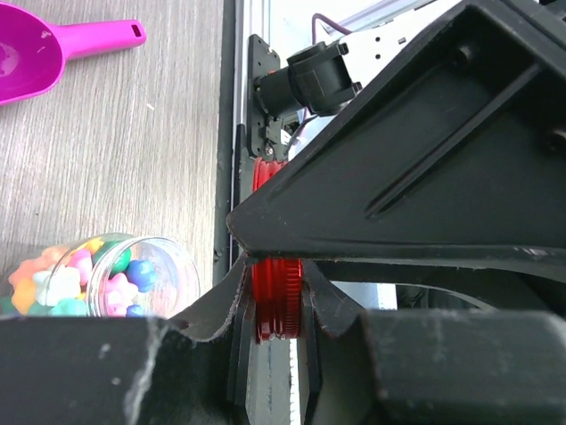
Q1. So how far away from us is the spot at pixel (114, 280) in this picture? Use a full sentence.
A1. The camera is separated from the spot at pixel (114, 280) by 220 millimetres.

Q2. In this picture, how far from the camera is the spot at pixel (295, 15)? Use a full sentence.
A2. From the viewpoint of this photo, the spot at pixel (295, 15) is 664 millimetres away.

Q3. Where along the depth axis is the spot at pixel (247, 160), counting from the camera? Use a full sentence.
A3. The camera sees the spot at pixel (247, 160) at a depth of 477 millimetres.

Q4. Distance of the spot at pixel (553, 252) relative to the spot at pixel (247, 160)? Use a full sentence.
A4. The distance separating the spot at pixel (247, 160) and the spot at pixel (553, 252) is roughly 422 millimetres.

